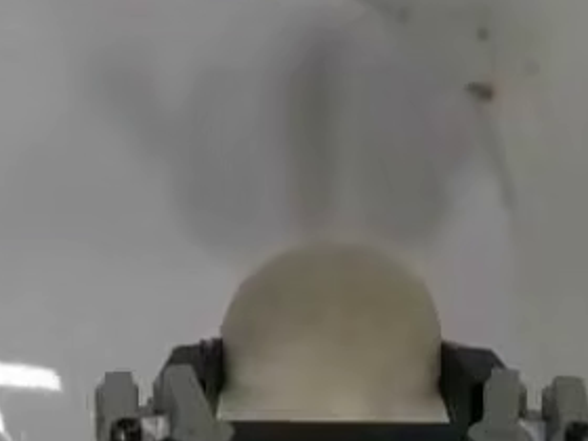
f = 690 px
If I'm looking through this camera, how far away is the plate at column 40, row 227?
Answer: Roughly 12.1 inches.
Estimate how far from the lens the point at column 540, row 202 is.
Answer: The point at column 540, row 202 sits about 13.8 inches away.
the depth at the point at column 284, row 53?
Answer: 12.7 inches.
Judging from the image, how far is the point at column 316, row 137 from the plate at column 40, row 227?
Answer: Straight line: 5.2 inches.
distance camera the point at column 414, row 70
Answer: The depth is 13.2 inches.
